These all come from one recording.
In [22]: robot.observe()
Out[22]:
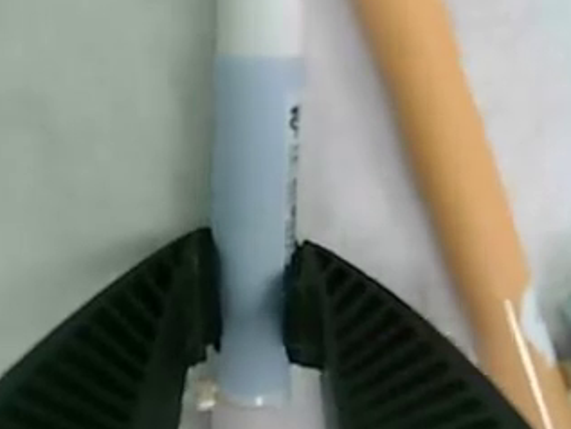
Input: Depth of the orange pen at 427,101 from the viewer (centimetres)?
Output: 11.3 centimetres.
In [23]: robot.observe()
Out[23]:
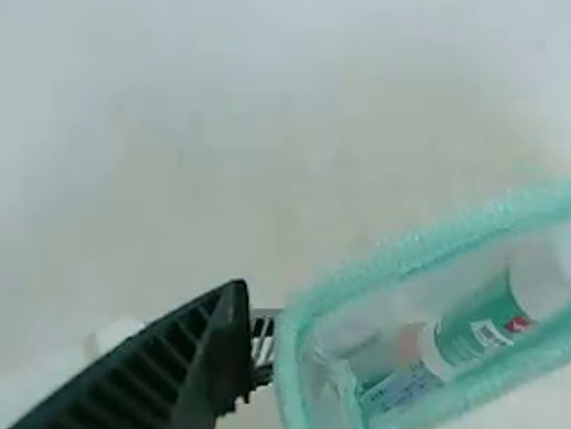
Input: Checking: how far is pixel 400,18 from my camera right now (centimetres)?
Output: 38.3 centimetres.
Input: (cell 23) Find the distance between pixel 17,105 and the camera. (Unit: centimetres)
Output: 41.8 centimetres.
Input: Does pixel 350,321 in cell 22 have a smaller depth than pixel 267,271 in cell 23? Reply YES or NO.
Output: YES.
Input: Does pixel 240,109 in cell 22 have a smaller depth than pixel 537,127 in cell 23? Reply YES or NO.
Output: YES.
